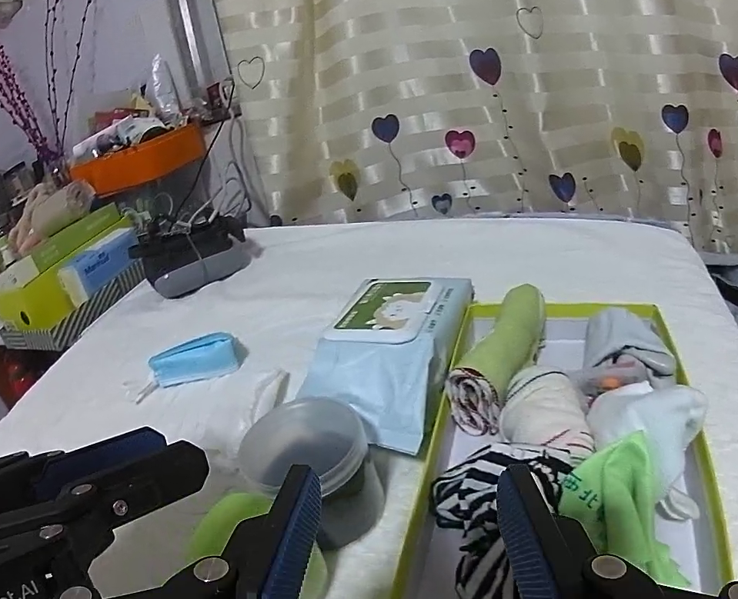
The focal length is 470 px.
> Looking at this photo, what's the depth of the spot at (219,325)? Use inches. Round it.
20 in
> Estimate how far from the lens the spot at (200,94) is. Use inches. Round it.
36 in
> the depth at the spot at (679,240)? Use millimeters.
472 mm
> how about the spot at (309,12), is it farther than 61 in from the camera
No
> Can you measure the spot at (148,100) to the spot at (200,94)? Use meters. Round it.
0.12 m
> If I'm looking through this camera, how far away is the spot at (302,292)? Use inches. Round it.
21 in
